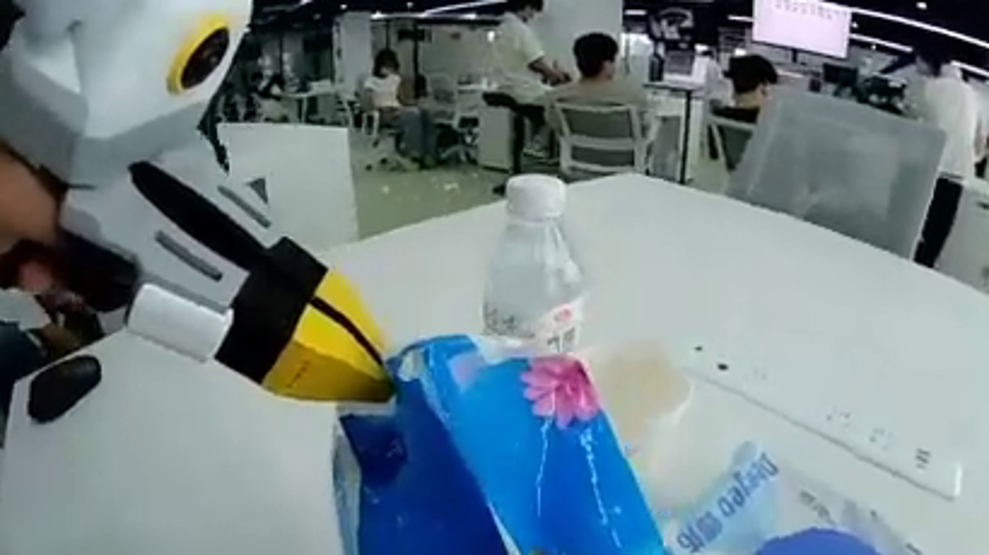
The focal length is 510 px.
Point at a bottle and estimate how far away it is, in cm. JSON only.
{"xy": [531, 302], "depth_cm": 29.0}
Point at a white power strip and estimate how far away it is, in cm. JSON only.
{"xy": [741, 375], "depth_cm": 41.8}
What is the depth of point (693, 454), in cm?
33.9
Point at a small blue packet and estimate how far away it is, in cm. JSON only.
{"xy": [763, 503], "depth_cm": 27.2}
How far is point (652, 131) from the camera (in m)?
2.83
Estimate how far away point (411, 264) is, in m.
0.62
